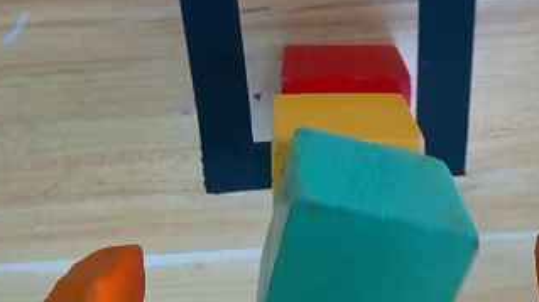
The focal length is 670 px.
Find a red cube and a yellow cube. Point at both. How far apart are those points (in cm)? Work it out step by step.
Red cube: pixel (313, 70), depth ≈ 20.8 cm
Yellow cube: pixel (370, 117), depth ≈ 18.2 cm
Gap in the image plane ≈ 2.4 cm
Depth gap = 20.8 − 18.2 = 2.6 cm
Straight-line distance = √(gap in the image plane² + depth gap²) = √(2.4² + 2.6²) = 3.5 cm
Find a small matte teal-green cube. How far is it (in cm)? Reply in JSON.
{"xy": [370, 248], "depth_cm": 13.3}
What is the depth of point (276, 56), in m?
0.24
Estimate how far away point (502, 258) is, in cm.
27.9
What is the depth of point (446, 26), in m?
0.23
